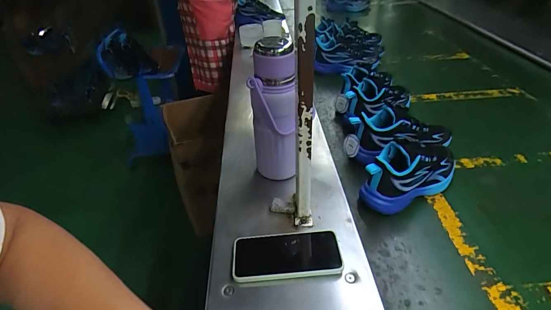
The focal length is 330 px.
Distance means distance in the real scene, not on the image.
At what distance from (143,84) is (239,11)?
531 millimetres

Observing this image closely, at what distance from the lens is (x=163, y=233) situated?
6.310 feet

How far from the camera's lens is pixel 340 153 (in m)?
0.754

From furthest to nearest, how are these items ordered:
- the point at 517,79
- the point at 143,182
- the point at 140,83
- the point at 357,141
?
1. the point at 143,182
2. the point at 140,83
3. the point at 517,79
4. the point at 357,141

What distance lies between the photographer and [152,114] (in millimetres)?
1555

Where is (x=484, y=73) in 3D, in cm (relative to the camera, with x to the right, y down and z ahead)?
(69.4, -27.1, 109.4)

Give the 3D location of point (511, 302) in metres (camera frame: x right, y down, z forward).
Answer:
(0.325, 0.204, 0.455)

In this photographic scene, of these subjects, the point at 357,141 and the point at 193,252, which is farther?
the point at 193,252

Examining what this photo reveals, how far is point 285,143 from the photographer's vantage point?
0.589m

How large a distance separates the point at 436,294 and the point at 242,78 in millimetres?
887

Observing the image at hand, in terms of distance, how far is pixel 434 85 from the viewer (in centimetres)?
112.7

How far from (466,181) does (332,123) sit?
33.9 cm

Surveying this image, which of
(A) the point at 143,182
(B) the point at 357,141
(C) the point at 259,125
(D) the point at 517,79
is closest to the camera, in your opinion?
(C) the point at 259,125

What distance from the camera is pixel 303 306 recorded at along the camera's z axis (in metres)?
0.445

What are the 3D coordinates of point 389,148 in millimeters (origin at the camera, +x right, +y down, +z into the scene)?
(214, -13, 617)

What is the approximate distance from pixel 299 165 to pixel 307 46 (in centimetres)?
18.4

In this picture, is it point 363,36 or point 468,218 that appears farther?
point 363,36

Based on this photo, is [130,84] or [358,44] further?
[130,84]

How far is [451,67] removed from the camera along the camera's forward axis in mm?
1131

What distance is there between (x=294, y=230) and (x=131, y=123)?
4.650 feet

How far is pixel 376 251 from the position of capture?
538mm

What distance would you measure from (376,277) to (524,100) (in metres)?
0.740

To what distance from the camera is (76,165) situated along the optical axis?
206.2 cm
